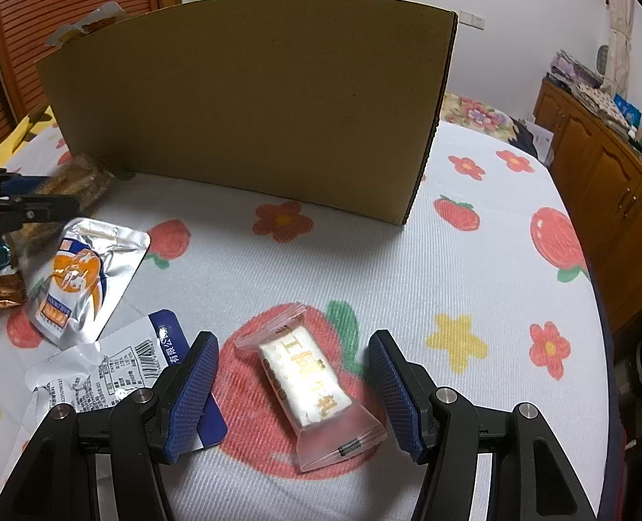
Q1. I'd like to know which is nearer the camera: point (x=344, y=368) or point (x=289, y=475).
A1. Point (x=289, y=475)

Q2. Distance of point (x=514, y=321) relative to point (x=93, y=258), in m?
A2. 0.234 m

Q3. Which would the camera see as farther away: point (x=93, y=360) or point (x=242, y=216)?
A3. Point (x=242, y=216)

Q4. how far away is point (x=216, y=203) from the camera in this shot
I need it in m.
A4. 0.177 m

